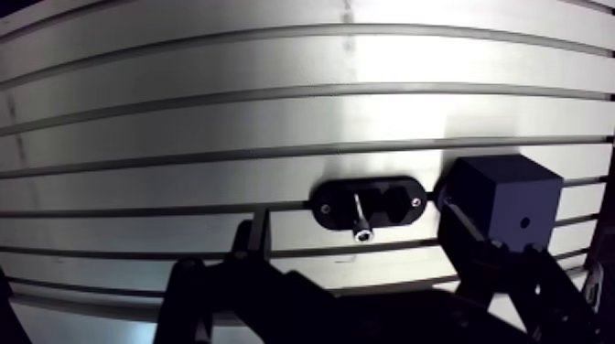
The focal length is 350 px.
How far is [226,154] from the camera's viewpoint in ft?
0.995

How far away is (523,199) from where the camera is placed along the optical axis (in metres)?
0.236

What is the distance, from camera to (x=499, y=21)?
25.4 centimetres

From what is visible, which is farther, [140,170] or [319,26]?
[140,170]

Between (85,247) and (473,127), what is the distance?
0.412 metres

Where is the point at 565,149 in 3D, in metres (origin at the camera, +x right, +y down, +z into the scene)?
(0.289, -0.028, 0.292)

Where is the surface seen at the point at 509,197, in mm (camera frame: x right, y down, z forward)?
(166, 17, 234)

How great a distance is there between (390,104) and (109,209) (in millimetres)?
282

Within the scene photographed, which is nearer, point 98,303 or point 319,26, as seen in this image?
point 319,26

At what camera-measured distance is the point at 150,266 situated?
0.336 m

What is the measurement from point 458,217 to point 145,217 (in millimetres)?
278

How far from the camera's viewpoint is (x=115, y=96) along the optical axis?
0.914ft

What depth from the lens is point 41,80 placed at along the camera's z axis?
0.890ft

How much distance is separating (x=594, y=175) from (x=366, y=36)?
318mm

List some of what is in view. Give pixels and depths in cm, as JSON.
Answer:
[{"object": "slotted table", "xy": [183, 119], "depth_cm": 28.7}, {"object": "dark blue cube", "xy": [509, 200], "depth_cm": 23.5}, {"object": "black oval holder", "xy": [366, 205], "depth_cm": 29.4}]

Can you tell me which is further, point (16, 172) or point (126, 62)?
point (16, 172)

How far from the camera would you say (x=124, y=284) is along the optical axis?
34.5cm

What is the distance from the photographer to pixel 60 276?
346 mm
